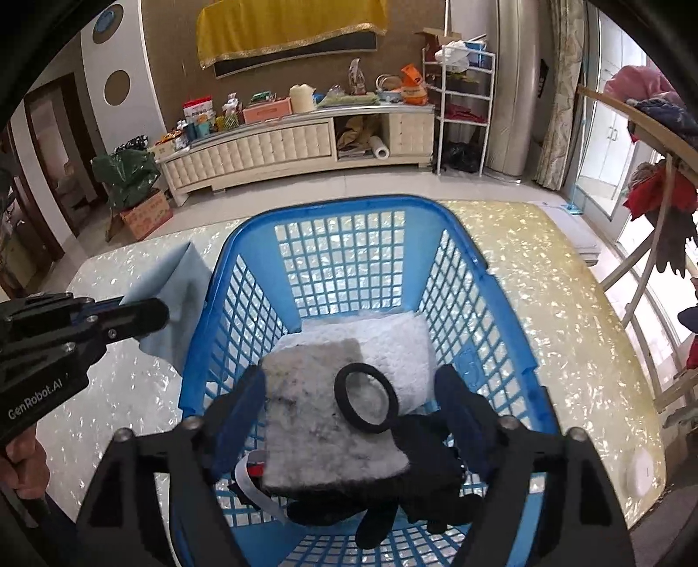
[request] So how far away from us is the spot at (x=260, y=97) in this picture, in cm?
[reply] 107.1 cm
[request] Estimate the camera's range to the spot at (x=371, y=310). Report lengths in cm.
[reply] 27.6 cm
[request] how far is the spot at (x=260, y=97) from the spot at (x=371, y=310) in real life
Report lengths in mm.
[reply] 1432 mm
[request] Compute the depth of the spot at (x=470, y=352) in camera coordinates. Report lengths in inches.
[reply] 6.4 in
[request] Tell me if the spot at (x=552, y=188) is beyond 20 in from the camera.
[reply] Yes
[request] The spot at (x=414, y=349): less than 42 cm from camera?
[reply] Yes
